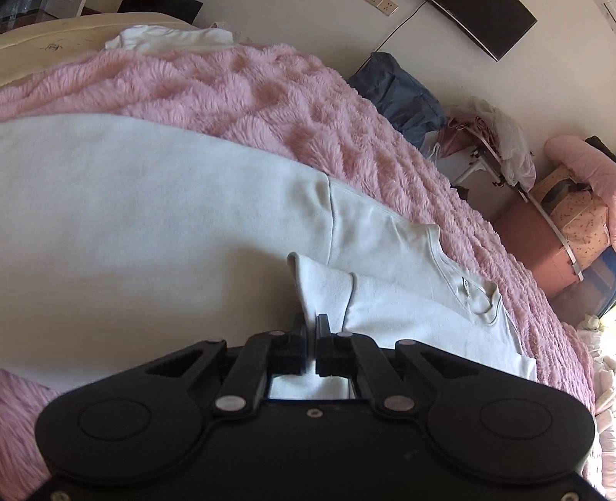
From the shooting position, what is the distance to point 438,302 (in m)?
0.282

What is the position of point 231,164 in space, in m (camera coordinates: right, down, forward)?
(-0.063, -0.065, 0.200)

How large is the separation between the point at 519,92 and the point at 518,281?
4.121ft

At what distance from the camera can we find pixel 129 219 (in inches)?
5.16

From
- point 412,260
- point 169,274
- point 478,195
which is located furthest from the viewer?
point 478,195

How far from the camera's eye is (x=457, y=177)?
4.682ft

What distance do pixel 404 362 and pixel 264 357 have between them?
1.76 inches

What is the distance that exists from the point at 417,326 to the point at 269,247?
0.136 meters

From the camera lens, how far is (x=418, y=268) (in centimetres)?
29.7

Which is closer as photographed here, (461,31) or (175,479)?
(175,479)

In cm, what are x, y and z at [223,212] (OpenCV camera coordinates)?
(-5.9, -2.5, 17.6)

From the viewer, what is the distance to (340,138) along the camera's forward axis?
385 millimetres

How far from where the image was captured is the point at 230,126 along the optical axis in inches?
8.92

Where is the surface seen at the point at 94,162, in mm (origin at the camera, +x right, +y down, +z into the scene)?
(-134, -54, 129)

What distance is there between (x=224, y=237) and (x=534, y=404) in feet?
0.553

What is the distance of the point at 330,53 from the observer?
51.49 inches

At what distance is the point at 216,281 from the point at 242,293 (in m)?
0.016

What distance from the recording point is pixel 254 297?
0.520 ft

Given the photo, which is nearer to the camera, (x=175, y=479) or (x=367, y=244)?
(x=175, y=479)

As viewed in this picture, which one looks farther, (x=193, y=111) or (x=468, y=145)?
(x=468, y=145)

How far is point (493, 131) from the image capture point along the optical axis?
1.106m

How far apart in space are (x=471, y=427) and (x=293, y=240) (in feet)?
0.558

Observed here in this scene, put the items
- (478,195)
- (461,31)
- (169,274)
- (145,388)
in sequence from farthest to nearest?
1. (478,195)
2. (461,31)
3. (169,274)
4. (145,388)
